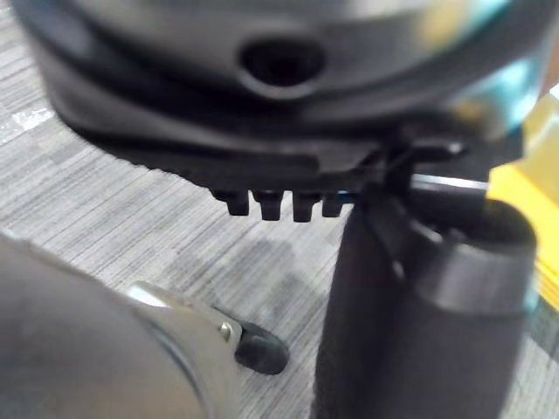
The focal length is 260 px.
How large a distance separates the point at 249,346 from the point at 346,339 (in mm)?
453

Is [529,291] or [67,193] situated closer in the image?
[529,291]

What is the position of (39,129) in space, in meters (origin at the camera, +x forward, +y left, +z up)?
(0.616, 0.603, 0.226)

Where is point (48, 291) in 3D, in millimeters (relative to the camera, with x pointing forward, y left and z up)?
(121, 114, -32)

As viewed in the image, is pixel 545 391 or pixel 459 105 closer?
pixel 459 105

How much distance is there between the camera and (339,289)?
6.6cm

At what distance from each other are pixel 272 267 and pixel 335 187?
539 millimetres

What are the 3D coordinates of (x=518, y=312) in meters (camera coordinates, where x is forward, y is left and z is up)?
(0.042, -0.036, -0.014)

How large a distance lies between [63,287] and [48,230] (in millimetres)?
583

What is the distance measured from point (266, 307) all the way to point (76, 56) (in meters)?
0.565

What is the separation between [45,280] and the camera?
0.127m

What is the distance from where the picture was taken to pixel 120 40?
39mm

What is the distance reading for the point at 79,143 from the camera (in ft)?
2.033

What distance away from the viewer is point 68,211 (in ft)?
1.873

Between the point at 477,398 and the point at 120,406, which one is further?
the point at 120,406

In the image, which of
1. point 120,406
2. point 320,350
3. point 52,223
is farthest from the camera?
point 52,223

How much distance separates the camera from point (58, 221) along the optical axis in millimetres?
562

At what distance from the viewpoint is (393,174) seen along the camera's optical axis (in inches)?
2.10

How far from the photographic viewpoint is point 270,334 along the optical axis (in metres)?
0.497

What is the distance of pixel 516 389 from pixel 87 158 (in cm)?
116.5

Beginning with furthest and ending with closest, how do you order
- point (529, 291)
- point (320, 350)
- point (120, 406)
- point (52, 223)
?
point (52, 223), point (120, 406), point (320, 350), point (529, 291)

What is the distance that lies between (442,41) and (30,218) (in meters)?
0.779

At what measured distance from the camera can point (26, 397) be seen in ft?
0.271
